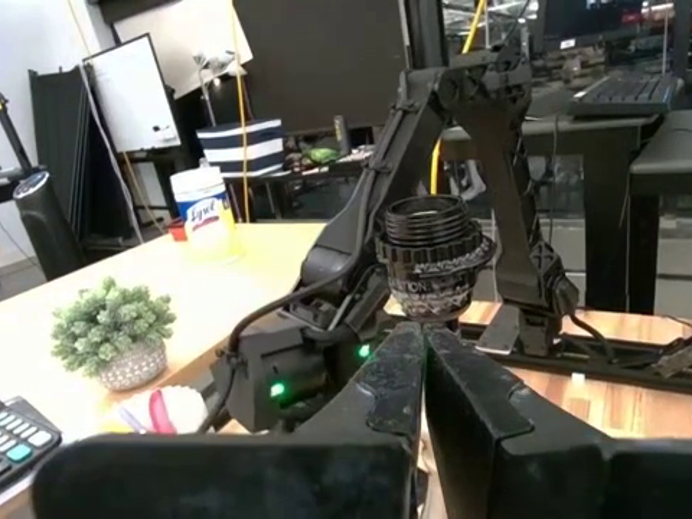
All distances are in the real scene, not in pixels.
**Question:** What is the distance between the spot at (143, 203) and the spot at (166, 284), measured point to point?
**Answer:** 3.42 m.

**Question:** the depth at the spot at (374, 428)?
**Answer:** 0.06 m.

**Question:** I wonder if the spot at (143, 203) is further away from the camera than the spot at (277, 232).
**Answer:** Yep.

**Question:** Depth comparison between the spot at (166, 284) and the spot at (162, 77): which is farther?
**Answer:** The spot at (162, 77).

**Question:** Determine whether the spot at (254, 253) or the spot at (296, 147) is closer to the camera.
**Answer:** The spot at (254, 253).

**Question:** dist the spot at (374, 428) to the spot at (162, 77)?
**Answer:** 4.18 m.

